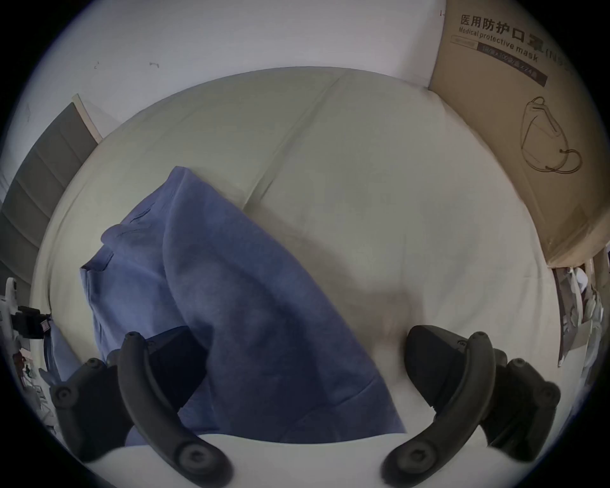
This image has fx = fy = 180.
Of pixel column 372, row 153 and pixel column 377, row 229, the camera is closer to pixel column 377, row 229.
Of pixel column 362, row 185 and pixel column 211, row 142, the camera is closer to pixel column 362, row 185.
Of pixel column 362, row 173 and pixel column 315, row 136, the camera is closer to pixel column 362, row 173.
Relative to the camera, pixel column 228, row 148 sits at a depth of 13 cm.
